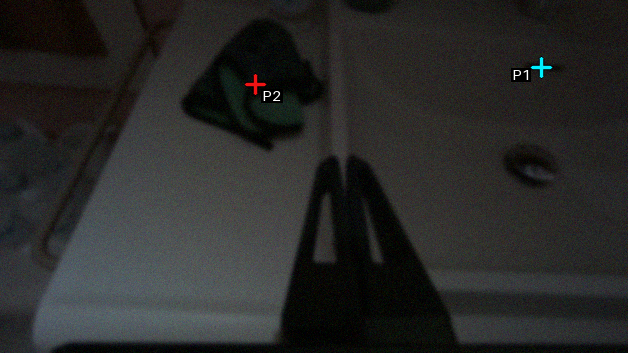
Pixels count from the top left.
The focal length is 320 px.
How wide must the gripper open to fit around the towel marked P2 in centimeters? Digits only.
13.0
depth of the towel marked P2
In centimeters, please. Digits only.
34.0
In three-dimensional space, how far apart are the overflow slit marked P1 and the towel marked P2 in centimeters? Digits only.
40.3
